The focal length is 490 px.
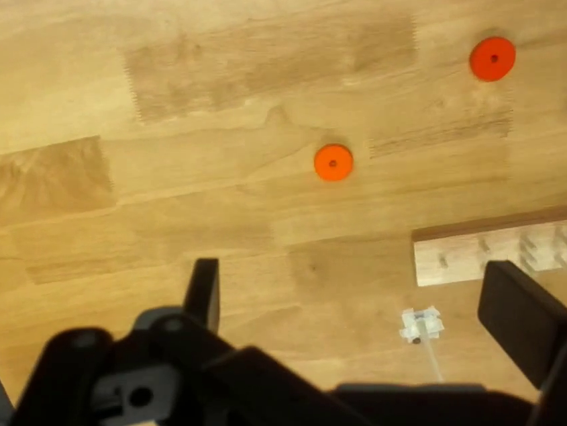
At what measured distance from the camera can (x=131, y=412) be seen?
0.111 m

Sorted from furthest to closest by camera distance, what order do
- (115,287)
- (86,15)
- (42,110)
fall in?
(115,287), (42,110), (86,15)

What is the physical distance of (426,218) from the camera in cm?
51.9

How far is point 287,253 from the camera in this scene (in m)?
0.536

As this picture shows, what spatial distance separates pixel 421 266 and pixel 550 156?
0.534 ft

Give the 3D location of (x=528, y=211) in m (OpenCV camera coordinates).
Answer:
(0.248, -0.001, 0.516)

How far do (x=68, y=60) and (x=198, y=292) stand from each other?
419 millimetres

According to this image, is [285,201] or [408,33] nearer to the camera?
[408,33]

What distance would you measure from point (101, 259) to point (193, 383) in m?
0.485

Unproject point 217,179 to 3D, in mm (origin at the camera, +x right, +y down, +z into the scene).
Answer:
(-69, -34, 507)

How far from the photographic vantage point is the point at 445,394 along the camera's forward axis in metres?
0.096

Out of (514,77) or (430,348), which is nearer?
(514,77)

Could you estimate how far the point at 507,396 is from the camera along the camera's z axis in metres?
0.097

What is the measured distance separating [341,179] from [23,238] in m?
0.356

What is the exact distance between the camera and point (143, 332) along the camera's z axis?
113 millimetres

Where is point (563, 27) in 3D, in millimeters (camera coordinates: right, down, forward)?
(247, -164, 453)

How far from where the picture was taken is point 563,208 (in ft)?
1.687

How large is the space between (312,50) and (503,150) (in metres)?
0.210

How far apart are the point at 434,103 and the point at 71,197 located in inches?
15.05

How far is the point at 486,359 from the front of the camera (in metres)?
0.582

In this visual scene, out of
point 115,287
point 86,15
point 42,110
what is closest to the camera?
point 86,15

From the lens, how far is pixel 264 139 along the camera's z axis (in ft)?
1.612

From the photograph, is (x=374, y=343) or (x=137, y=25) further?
(x=374, y=343)
